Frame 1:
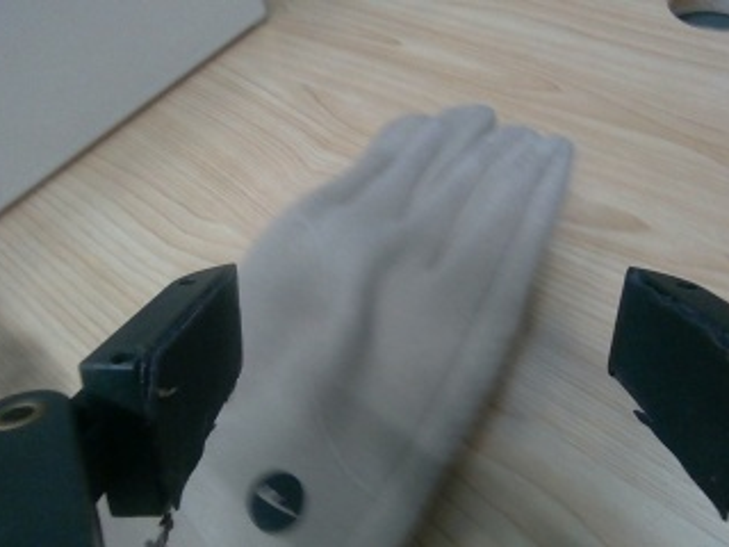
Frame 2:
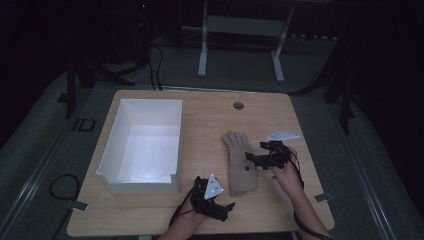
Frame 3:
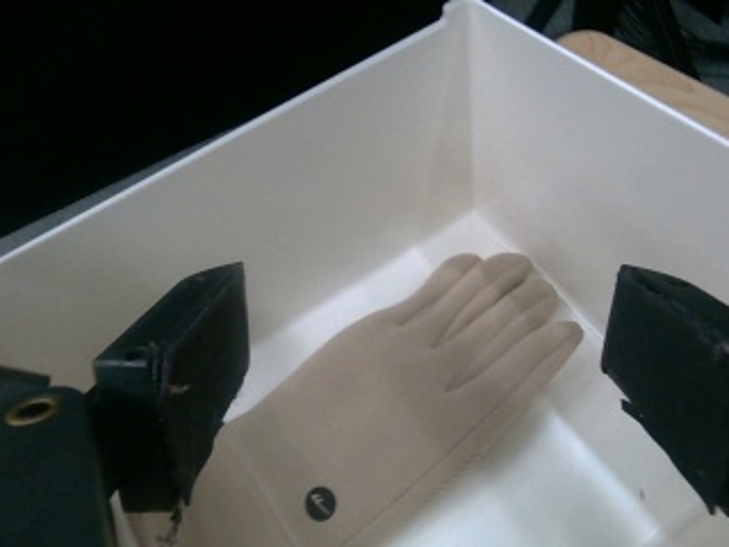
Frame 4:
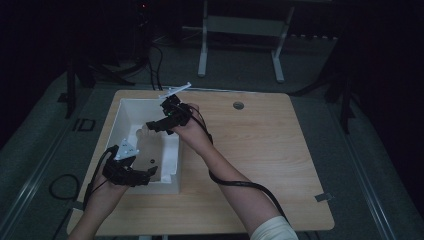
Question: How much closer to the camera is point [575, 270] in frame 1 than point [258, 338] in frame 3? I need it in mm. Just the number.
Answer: 117

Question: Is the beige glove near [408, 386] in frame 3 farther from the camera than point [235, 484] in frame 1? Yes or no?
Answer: yes

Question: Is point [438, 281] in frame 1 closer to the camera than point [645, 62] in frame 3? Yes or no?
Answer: yes

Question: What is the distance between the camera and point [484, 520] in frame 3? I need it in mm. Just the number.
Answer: 232

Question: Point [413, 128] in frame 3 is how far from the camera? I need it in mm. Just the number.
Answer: 256

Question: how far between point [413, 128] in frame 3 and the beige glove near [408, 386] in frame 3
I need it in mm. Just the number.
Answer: 130

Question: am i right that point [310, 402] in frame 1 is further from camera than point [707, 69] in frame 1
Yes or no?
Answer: no

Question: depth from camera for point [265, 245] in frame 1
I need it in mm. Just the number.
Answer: 216

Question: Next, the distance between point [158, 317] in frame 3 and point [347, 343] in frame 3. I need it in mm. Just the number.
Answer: 175

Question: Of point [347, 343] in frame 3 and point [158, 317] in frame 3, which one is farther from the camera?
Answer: point [347, 343] in frame 3

